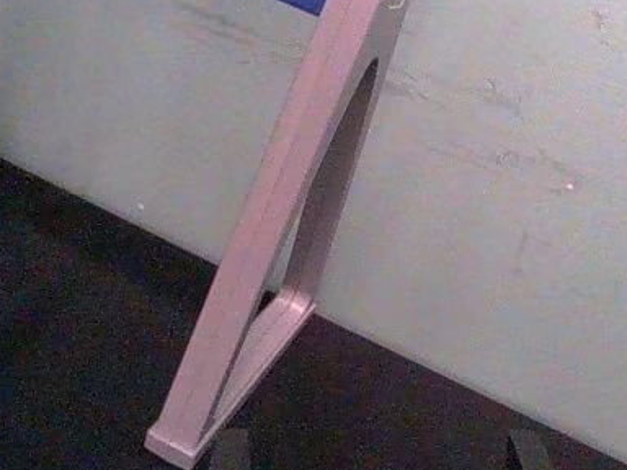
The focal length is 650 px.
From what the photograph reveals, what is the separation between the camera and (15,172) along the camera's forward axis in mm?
486

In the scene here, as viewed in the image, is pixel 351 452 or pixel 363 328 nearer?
pixel 351 452

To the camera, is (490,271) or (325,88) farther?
(490,271)

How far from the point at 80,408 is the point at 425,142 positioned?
0.244 m

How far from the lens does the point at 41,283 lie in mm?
385

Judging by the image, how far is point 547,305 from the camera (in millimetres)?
403

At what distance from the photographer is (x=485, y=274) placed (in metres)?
0.409

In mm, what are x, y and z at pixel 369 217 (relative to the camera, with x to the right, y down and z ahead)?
(37, -11, 422)

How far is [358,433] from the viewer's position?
1.165 ft

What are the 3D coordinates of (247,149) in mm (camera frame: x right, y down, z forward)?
(-44, -58, 439)

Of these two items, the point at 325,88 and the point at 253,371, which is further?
the point at 253,371

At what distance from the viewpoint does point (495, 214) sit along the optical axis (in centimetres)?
39.6

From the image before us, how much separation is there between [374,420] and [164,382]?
0.121 meters

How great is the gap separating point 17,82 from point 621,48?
40.8cm

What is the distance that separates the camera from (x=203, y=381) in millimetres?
291

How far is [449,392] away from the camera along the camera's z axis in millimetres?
417

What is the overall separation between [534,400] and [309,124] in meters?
0.271

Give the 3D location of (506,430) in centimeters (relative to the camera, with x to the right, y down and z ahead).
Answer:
(12.3, 12.4, 39.9)

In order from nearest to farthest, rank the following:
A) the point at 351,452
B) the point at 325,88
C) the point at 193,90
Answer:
the point at 325,88
the point at 351,452
the point at 193,90

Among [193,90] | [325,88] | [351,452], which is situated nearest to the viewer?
[325,88]

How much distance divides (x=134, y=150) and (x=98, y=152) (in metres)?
0.030

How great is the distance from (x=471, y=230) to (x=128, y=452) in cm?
23.7

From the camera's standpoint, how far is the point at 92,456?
291mm
